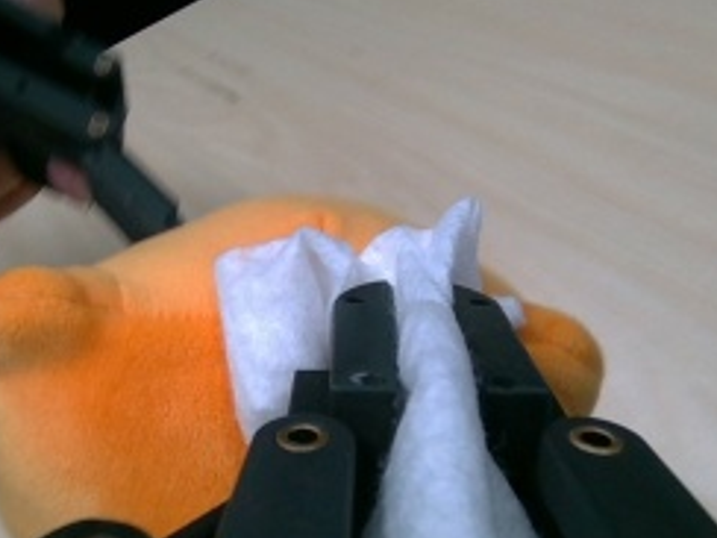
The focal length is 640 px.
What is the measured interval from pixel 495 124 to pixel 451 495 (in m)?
0.290

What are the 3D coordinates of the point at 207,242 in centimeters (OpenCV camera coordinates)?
(-3.4, -0.6, 14.3)

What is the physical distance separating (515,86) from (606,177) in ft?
0.312

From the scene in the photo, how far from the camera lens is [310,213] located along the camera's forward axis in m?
0.150

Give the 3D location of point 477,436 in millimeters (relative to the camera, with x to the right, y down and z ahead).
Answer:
(14, 19, 74)

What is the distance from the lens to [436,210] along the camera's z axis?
0.295m

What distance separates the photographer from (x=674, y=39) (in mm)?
348

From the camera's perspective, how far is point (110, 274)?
0.128 m

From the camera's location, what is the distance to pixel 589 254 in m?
0.254

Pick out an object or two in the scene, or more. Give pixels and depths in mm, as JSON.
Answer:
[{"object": "white wipe", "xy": [415, 421], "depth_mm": 76}]

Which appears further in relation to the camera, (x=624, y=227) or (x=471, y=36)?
(x=471, y=36)

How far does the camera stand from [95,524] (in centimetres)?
5.8

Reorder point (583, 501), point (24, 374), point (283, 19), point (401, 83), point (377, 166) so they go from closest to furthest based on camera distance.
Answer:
point (583, 501)
point (24, 374)
point (377, 166)
point (401, 83)
point (283, 19)

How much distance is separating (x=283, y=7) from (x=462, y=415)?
50.5 cm

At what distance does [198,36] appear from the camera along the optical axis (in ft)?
1.711

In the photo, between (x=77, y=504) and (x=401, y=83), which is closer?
(x=77, y=504)

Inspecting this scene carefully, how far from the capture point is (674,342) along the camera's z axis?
0.217m

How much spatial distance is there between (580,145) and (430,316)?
0.238 meters
